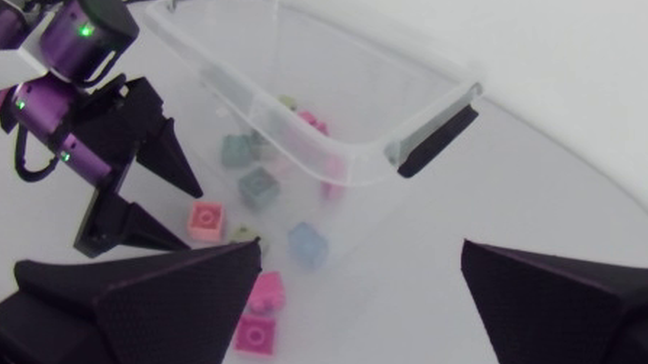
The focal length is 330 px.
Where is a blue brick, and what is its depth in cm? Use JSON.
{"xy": [309, 247], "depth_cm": 27.7}
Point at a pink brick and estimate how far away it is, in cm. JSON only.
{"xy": [206, 219], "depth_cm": 28.4}
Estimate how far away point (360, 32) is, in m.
0.317
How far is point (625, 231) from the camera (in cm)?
41.3
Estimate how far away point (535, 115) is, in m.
0.558
